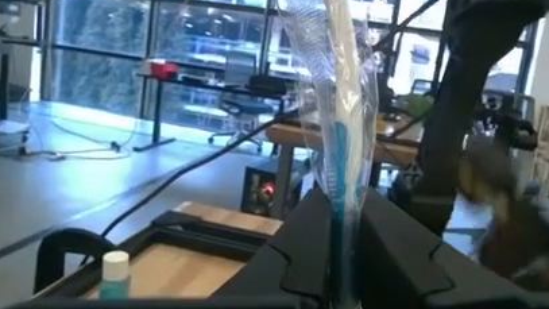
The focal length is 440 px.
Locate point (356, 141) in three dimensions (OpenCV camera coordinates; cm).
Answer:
(1.8, -0.3, 9.6)

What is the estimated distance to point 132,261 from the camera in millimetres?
616

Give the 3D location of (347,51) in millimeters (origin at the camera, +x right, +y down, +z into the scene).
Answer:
(17, -23, 97)

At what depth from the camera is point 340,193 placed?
3.68 inches

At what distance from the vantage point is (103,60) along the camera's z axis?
5.189m

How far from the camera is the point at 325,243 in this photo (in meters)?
0.075

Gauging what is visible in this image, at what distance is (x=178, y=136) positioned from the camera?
5.088m

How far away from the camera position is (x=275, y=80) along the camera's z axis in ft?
13.495

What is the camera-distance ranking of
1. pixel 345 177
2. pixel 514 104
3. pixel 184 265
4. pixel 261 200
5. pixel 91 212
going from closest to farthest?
1. pixel 345 177
2. pixel 184 265
3. pixel 514 104
4. pixel 261 200
5. pixel 91 212

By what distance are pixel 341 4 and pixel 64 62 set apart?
5884mm

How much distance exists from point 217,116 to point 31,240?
8.684 ft

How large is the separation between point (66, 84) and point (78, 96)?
21.2cm

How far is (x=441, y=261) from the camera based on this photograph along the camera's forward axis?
0.222 feet

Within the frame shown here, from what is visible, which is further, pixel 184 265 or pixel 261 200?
pixel 261 200

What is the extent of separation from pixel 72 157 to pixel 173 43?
1.710 meters

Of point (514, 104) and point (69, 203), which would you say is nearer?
point (514, 104)

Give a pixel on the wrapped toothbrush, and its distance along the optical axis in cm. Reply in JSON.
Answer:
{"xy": [321, 80], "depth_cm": 9.8}

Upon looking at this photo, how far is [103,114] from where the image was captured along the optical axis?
5.201 m
